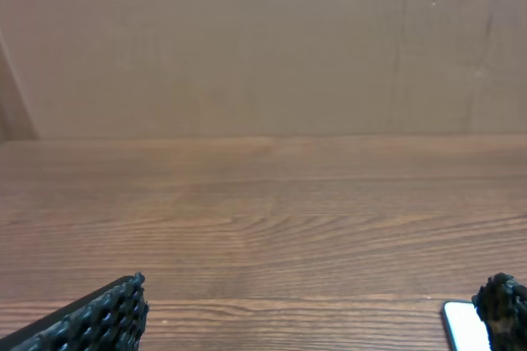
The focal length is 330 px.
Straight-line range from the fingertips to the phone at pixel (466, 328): 0.24 meters.
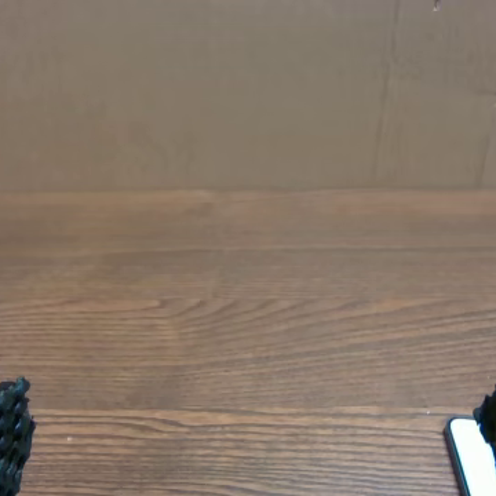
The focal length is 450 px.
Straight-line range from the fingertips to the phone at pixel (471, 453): 0.23 meters.
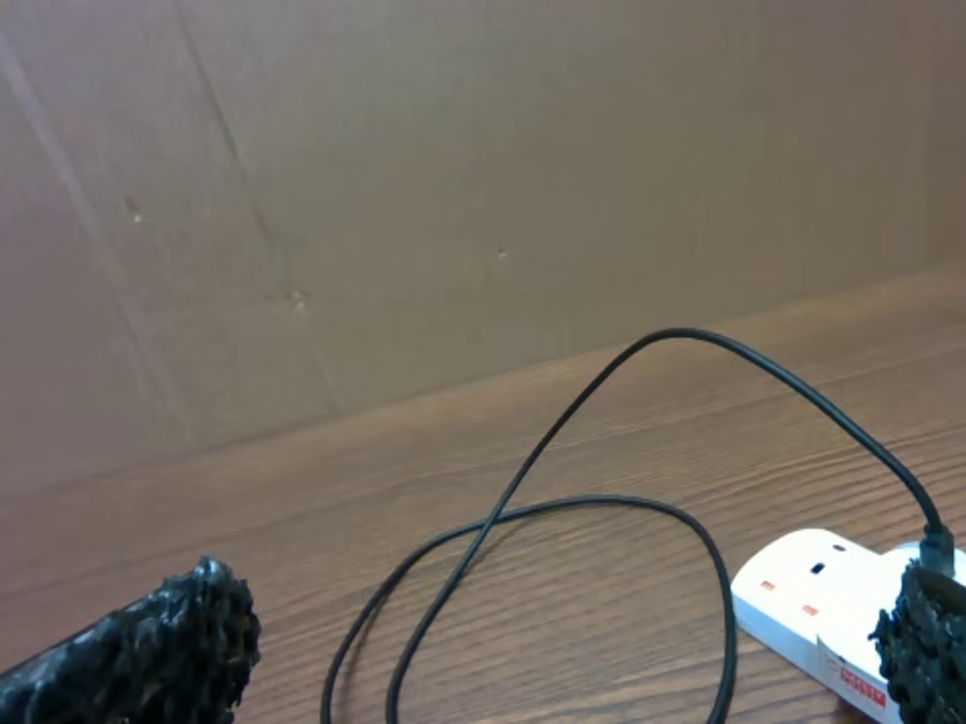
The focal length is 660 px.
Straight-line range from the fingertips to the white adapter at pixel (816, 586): 0.23 meters.
